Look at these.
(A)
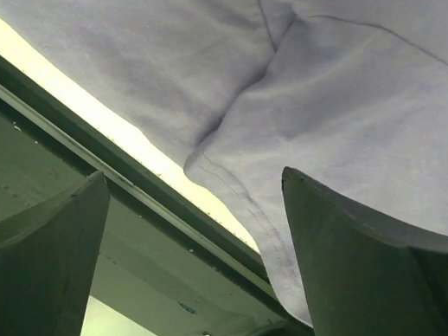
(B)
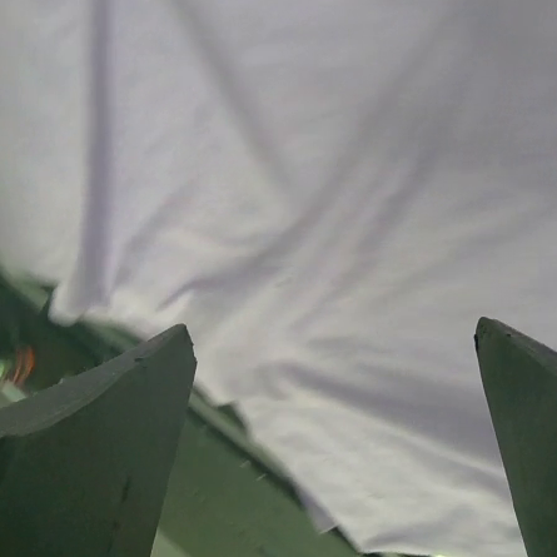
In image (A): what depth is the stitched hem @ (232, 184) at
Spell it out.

twenty-one centimetres

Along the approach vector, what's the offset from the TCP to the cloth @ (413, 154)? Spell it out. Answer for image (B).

thirteen centimetres

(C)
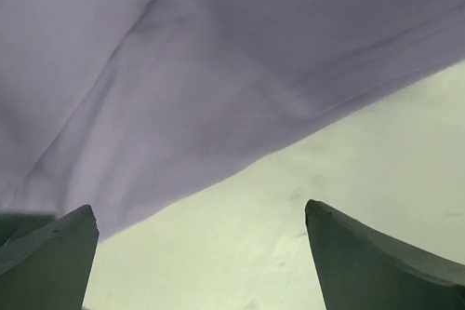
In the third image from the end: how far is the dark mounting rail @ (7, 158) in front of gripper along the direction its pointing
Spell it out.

six centimetres

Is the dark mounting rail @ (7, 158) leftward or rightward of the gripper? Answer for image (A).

left

